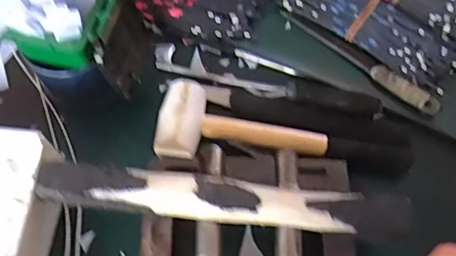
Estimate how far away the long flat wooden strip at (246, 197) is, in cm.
40.9
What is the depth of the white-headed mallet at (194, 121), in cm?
49.8
